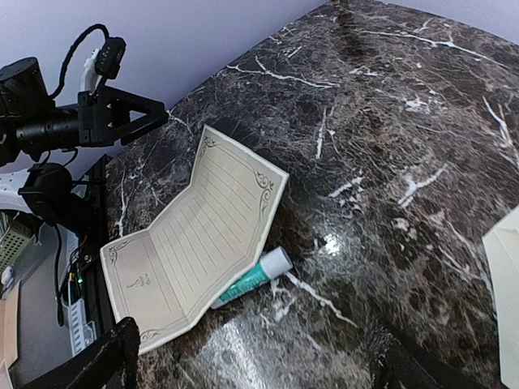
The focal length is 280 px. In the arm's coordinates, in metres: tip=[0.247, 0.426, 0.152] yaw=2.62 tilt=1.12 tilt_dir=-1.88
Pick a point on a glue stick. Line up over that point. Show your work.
Glue stick: at (274, 263)
Spot straight below the gripper: (325, 351)
Gap right in the picture ≈ -0.035 m
Gap up in the picture ≈ 0.080 m
Picture right, in the arm's axes = (cos(yaw), sin(yaw)) = (cos(2.62), sin(2.62)) = (-0.867, 0.498)
Picture up, in the arm's axes = (-sin(yaw), cos(yaw)) = (-0.498, -0.867)
Move = gap right × picture right + gap up × picture up = -0.035 × (-0.867, 0.498) + 0.080 × (-0.498, -0.867) = (-0.009, -0.087) m
New position = tip + move = (0.247, 0.426) + (-0.009, -0.087) = (0.238, 0.339) m
Distance to move = √((-0.009)² + (-0.087)²) = 0.087 m
Lined up before the move (within 0.02 m)? 0.087 ≥ 0.02, so no
